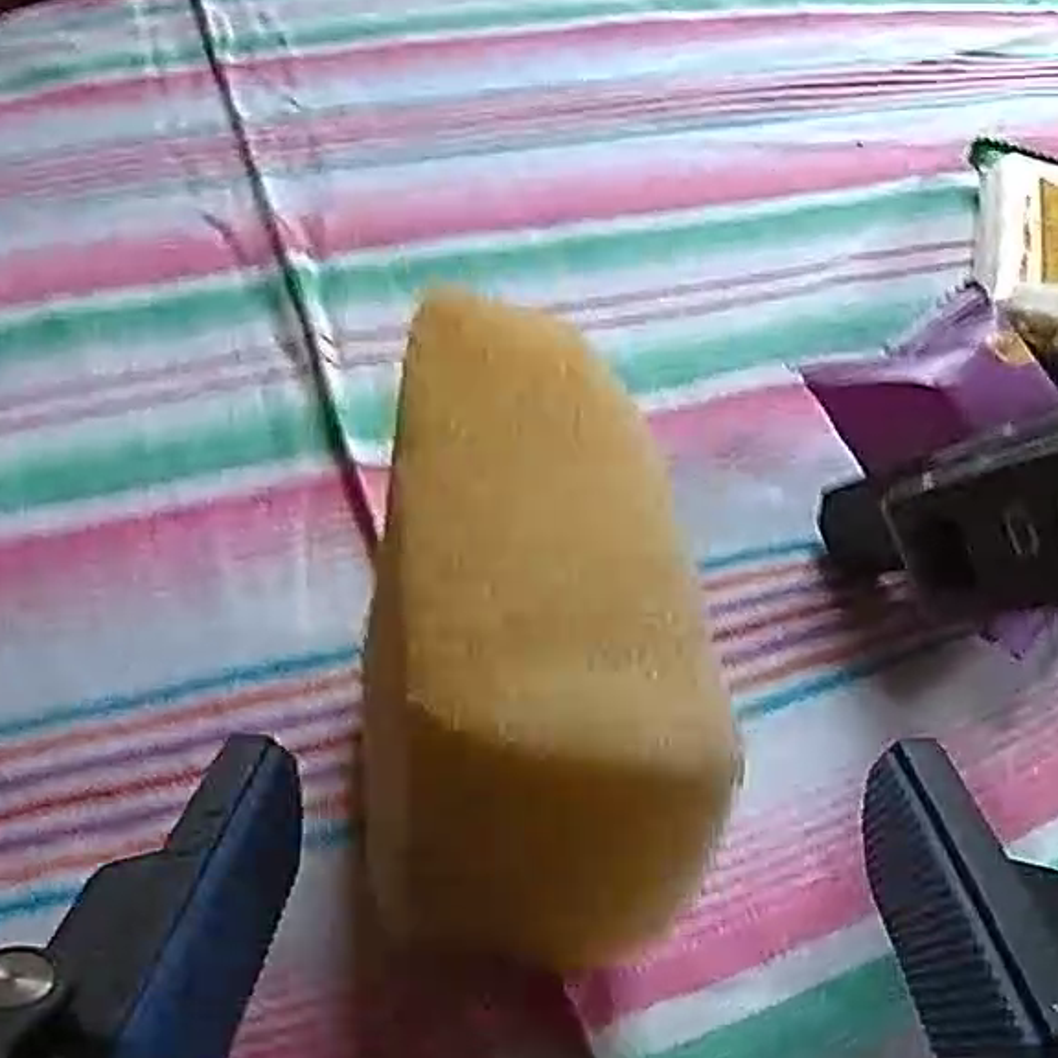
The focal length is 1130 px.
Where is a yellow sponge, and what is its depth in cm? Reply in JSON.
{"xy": [547, 744], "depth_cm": 10.6}
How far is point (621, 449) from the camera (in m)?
0.137
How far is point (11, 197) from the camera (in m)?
0.262
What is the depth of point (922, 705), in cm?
18.3
